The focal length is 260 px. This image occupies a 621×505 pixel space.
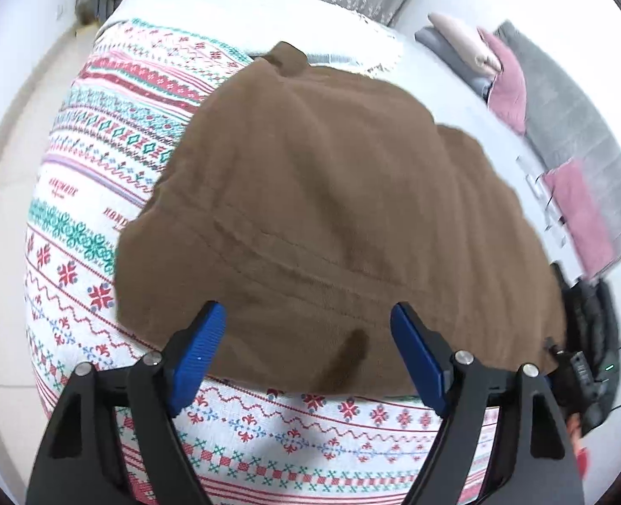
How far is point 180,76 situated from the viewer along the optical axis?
0.683ft

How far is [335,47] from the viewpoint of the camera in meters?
0.433

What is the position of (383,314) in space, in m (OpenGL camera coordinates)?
(0.046, -0.040, -0.159)

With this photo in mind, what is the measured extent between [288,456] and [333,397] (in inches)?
2.11

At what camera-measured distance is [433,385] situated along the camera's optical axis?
0.072m

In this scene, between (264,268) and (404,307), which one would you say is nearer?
(404,307)

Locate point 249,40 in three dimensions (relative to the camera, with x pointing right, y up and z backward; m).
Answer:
(-0.096, 0.332, -0.303)

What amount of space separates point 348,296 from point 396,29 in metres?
2.675

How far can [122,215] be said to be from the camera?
0.143 meters

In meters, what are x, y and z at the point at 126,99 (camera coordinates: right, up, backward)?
(-0.175, 0.144, -0.169)

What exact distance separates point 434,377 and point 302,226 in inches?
4.37

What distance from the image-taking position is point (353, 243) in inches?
6.45

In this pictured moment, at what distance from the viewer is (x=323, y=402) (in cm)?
15.9

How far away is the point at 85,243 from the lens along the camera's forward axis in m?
0.123

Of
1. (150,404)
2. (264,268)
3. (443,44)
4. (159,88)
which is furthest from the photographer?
(443,44)

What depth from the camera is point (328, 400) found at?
161 mm

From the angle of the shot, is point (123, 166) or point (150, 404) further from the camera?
point (123, 166)

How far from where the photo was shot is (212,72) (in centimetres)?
23.1

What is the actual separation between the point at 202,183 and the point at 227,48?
0.270 metres

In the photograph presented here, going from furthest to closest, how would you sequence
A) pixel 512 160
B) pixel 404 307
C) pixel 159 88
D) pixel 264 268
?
pixel 512 160, pixel 159 88, pixel 264 268, pixel 404 307

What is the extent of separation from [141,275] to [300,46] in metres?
0.461

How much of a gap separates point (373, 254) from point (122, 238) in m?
0.157

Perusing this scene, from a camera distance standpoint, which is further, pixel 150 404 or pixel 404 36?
pixel 404 36
